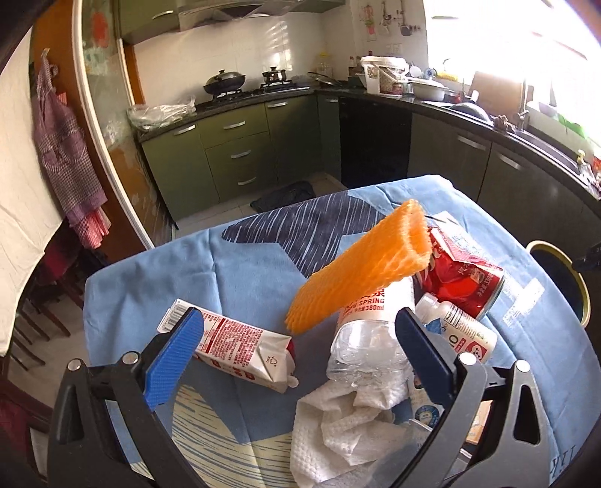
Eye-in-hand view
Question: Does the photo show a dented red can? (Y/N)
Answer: Y

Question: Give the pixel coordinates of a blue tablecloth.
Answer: (157, 285)

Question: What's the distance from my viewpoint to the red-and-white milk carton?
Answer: 0.149m

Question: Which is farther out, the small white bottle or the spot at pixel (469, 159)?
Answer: the spot at pixel (469, 159)

